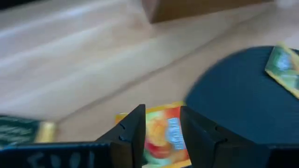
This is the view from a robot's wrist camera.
* **the green packet at pixel (19, 130) relative to gripper:** 127 mm left, then 28 mm down, then 13 mm forward
